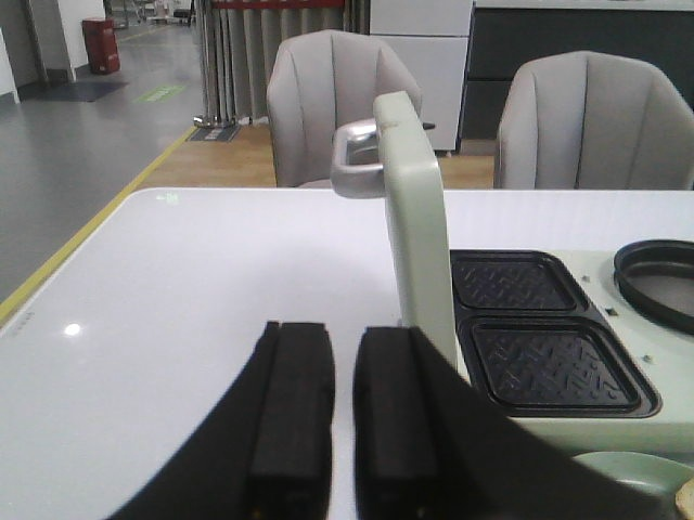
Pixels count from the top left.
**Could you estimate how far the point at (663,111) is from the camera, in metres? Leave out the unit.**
1.27

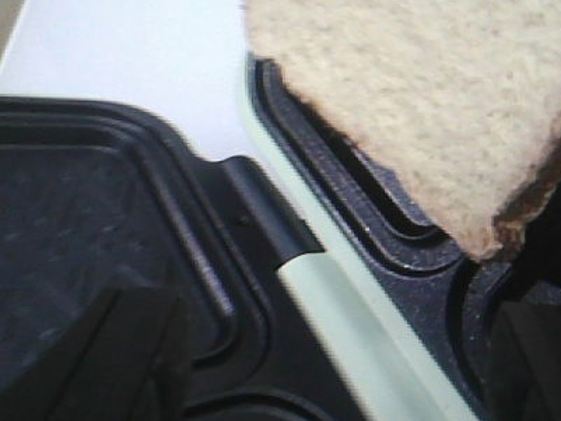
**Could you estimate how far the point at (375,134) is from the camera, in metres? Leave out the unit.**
0.20

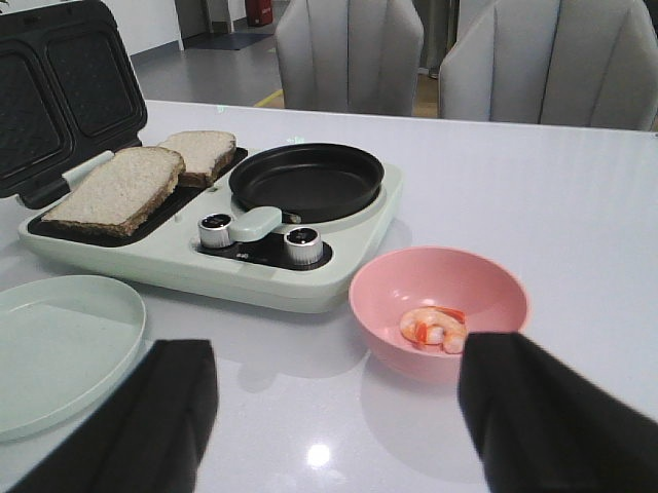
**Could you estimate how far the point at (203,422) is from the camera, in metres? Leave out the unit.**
0.09

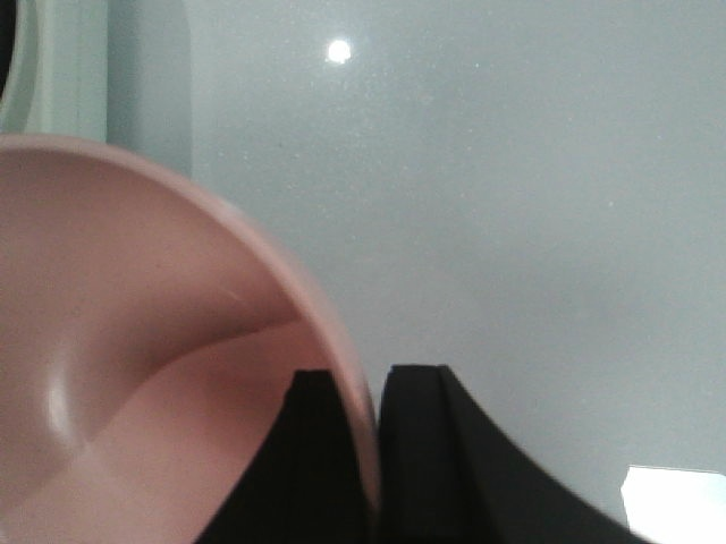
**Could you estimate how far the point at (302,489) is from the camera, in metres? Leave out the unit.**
0.08

